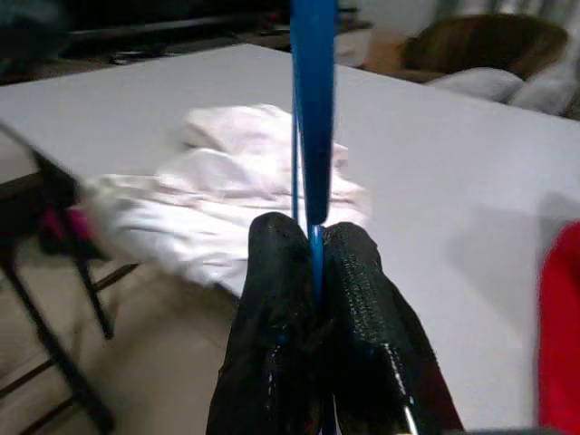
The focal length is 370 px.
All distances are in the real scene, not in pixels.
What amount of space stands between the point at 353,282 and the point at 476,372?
22.4cm

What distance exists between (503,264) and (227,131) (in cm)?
32.1

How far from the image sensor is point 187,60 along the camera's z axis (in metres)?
0.835

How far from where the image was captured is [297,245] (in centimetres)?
7.9

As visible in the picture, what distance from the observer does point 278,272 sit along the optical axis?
70 millimetres

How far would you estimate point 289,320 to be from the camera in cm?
6.0

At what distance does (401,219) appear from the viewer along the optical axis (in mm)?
382

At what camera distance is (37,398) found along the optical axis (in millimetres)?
822

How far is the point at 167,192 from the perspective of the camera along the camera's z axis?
34.1 cm

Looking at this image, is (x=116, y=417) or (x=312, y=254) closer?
(x=312, y=254)

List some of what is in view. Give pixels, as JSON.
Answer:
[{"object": "blue wire", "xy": [314, 100]}]

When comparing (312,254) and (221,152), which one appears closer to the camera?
(312,254)

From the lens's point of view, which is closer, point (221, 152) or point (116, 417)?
point (221, 152)

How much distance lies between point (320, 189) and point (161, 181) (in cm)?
30.4

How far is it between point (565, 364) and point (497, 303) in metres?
0.066

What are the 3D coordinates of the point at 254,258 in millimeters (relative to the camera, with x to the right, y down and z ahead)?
(-8, 9, 77)

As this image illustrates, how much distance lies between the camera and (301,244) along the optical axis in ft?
0.263

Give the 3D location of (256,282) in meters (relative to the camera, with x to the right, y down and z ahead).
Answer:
(-0.007, 0.013, 0.070)
